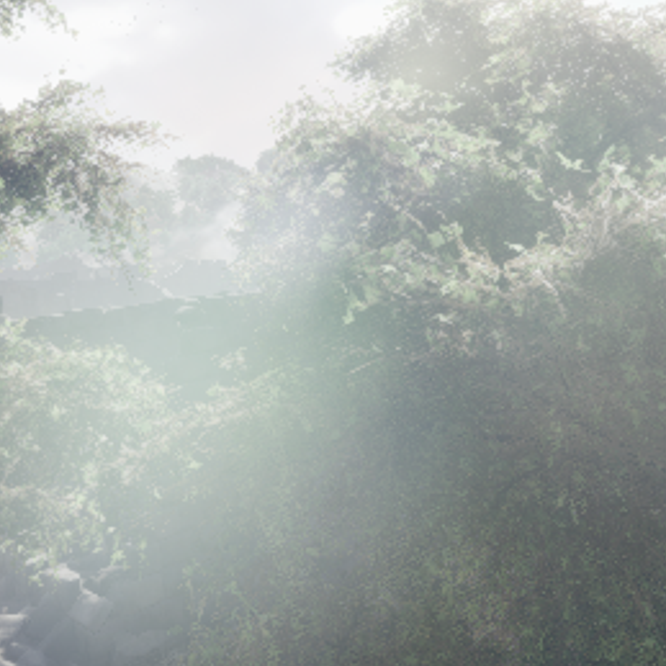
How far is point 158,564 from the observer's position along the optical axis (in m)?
12.8

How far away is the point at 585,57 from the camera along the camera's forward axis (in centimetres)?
489

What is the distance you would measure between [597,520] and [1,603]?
493 inches

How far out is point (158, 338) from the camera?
1888cm

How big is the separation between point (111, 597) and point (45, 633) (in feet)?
4.07

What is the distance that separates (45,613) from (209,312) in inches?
186

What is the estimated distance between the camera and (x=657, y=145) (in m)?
4.40

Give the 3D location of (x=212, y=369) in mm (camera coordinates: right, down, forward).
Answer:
(-1864, 386, 13381)

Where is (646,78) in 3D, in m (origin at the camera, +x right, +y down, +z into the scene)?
(1.93, -1.58, 4.78)

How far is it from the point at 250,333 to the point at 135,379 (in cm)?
786

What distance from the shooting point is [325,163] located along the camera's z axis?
4.31 meters

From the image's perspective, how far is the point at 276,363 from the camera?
7.78 meters

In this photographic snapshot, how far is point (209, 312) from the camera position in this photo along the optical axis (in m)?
13.3

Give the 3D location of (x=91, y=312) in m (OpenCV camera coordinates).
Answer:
(-5.08, -0.65, 17.90)

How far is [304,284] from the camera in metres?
7.89

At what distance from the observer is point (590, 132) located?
4.39 m
